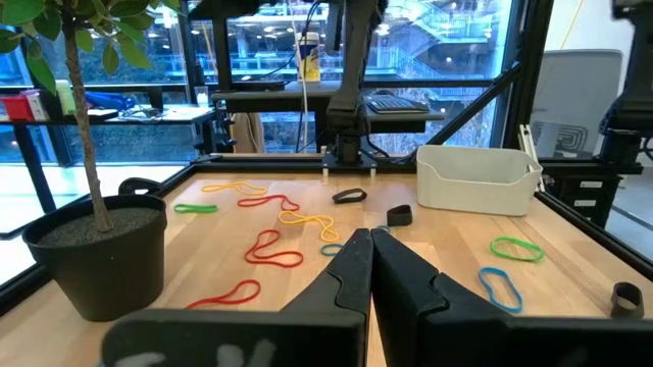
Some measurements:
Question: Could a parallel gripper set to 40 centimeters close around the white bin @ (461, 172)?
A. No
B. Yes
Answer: B. Yes

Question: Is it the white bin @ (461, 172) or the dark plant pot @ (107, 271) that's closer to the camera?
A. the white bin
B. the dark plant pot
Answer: B. the dark plant pot

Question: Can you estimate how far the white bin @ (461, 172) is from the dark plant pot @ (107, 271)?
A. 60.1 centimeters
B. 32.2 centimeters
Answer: A. 60.1 centimeters

